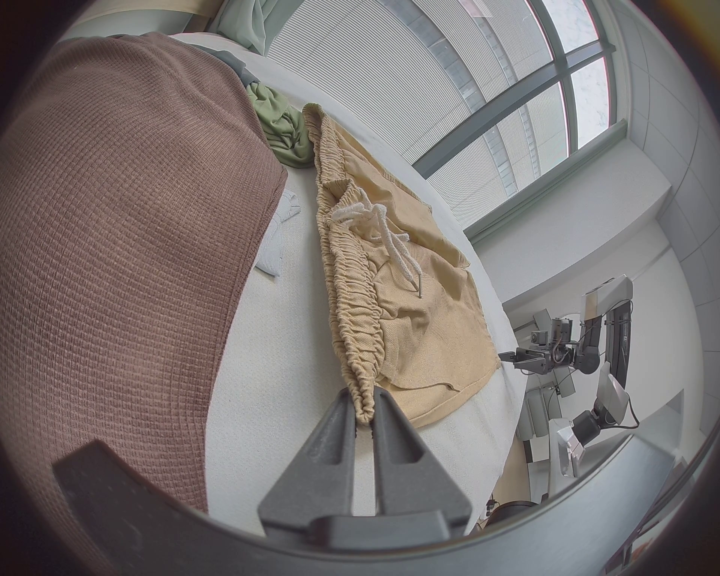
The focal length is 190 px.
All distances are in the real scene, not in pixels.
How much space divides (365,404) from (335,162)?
0.680ft

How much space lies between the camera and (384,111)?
90.7cm

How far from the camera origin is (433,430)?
0.459 ft

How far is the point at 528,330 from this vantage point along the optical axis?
183.1 centimetres

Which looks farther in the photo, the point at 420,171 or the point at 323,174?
the point at 420,171

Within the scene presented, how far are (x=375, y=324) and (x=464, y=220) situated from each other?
7.096 feet

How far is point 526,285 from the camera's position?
1.543m

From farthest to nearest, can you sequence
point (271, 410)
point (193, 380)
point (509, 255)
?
point (509, 255) > point (271, 410) > point (193, 380)

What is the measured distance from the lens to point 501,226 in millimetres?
1683

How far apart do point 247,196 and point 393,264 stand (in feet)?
0.383

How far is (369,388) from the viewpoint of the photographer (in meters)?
0.077

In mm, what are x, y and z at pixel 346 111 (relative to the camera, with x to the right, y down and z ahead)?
(-60, -829, 712)

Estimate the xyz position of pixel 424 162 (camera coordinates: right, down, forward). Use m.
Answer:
(0.480, -0.936, 1.246)

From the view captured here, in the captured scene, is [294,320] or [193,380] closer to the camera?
[193,380]

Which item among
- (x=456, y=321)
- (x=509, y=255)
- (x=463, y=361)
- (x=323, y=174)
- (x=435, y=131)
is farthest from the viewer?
(x=509, y=255)

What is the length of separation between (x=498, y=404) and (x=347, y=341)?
1.276ft

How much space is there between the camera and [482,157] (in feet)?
3.988

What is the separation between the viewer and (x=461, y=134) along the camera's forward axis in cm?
104.7

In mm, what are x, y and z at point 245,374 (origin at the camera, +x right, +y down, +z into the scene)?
(-52, 40, 77)

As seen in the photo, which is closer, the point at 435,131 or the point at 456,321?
the point at 456,321

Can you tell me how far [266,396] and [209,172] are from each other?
0.112 metres

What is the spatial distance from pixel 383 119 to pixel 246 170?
4.272 ft

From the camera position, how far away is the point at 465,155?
1.195 metres
